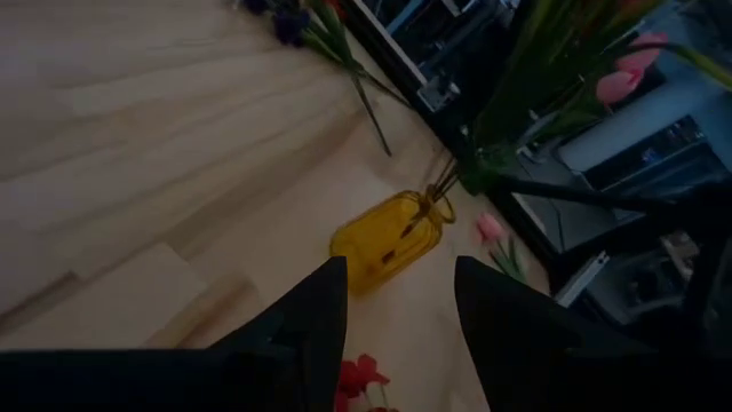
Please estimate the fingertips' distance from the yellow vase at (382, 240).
About 202 mm
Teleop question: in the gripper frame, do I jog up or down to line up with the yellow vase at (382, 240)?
Down
